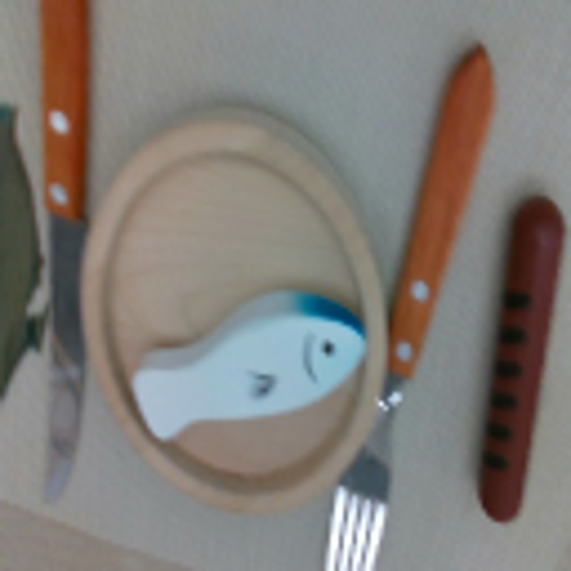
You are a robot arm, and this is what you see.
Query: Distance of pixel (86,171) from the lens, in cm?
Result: ~20.5 centimeters
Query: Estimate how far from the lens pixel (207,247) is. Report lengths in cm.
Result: ~21.1 centimeters
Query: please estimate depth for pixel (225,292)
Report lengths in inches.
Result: ~8.5 inches
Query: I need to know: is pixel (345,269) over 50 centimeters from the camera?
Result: no
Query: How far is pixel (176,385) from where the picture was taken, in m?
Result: ~0.219 meters
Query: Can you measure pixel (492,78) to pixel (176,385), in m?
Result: ~0.144 meters
